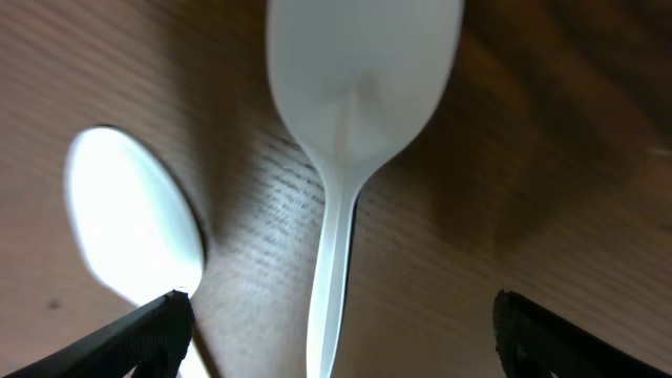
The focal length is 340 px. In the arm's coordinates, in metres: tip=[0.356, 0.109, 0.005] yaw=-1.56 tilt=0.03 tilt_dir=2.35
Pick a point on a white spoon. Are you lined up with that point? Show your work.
White spoon: at (131, 218)
Where the gripper would land: (336, 273)
Offset right in the image ≈ -0.060 m
Offset up in the image ≈ 0.021 m
Image right, in the arm's axes = (cos(yaw), sin(yaw)) = (cos(-1.56), sin(-1.56)) = (0.011, -1.000)
Image up, in the arm's axes = (-sin(yaw), cos(yaw)) = (1.000, 0.011)
Move = offset right × image right + offset up × image up = -0.060 × (0.011, -1.000) + 0.021 × (1.000, 0.011) = (0.020, 0.060) m
New position = tip + move = (0.356, 0.109) + (0.020, 0.060) = (0.376, 0.169) m
Distance to move = √(0.020² + 0.060²) = 0.063 m
Lined up (within 0.02 m)? 0.063 ≥ 0.02, so no
